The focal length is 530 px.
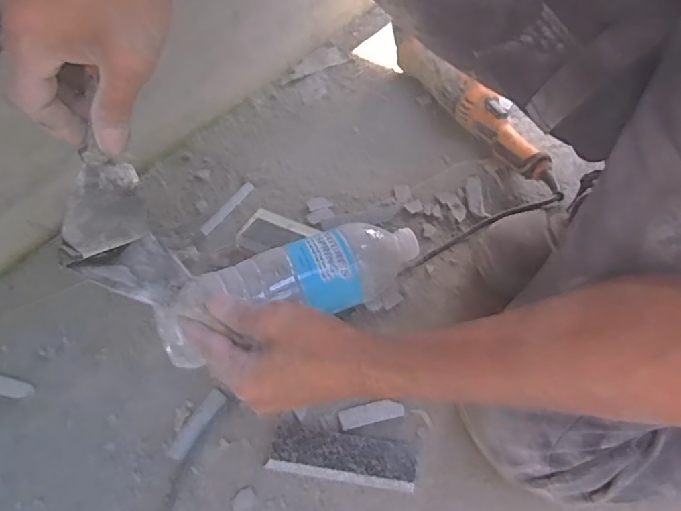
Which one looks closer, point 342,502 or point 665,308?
point 665,308

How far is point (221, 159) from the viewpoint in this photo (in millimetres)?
700

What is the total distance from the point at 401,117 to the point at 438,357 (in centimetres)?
48.7

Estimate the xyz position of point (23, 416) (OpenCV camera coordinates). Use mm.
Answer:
(-280, 142, 472)

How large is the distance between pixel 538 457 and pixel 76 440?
0.38 metres

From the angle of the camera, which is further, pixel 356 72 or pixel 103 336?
pixel 356 72

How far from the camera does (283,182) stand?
66.6 cm

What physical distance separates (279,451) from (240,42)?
21.68 inches

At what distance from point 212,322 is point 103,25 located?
0.21m

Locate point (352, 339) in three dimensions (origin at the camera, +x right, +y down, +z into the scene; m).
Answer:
(0.008, 0.056, 0.354)

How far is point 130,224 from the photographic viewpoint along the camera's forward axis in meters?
0.39

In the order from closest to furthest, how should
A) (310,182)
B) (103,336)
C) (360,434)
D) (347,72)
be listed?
(360,434), (103,336), (310,182), (347,72)

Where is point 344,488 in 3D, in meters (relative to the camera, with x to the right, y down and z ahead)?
(0.003, 0.187, 0.428)

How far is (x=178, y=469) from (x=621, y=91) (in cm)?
46.2

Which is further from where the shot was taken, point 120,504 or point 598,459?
point 120,504

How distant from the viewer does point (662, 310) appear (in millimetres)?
292

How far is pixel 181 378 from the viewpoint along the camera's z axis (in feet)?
1.62

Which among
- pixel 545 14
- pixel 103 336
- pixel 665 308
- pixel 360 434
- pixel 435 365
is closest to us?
pixel 665 308

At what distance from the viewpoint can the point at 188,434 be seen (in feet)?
1.49

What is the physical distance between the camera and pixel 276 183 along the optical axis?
66.7cm

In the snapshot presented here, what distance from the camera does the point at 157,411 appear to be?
0.47 meters

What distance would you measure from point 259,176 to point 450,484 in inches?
16.70

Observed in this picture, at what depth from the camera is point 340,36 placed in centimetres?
92.2
